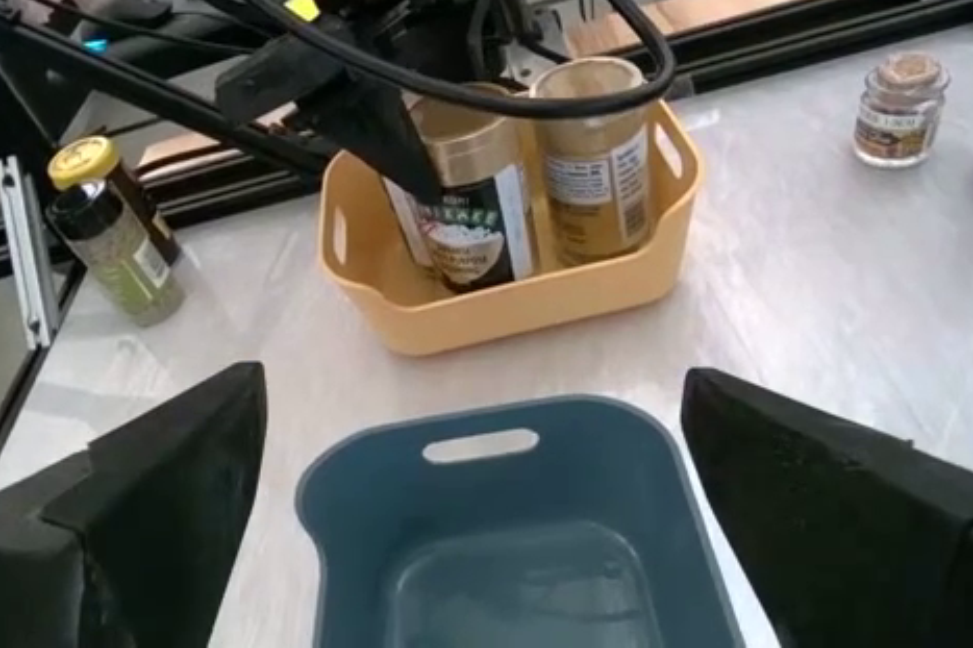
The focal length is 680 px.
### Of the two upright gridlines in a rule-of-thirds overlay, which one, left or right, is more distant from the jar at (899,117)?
left

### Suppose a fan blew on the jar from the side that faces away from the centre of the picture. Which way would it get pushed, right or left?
left

